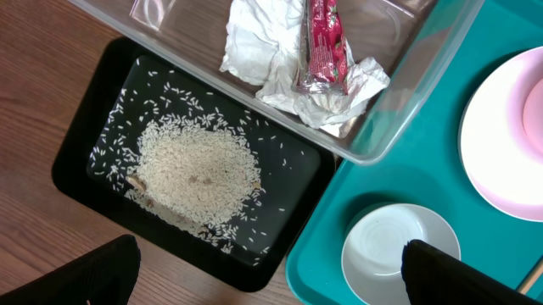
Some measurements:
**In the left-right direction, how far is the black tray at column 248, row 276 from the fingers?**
0.029 metres left

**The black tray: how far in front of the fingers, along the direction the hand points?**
0.161 metres

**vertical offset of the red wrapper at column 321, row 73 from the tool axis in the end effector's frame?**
0.026 metres up

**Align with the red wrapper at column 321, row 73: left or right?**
right

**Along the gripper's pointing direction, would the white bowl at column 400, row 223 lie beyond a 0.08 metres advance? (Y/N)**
Y

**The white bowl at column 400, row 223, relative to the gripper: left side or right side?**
right

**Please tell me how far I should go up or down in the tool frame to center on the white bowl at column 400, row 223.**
0.143 metres down

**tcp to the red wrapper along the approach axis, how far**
0.193 metres

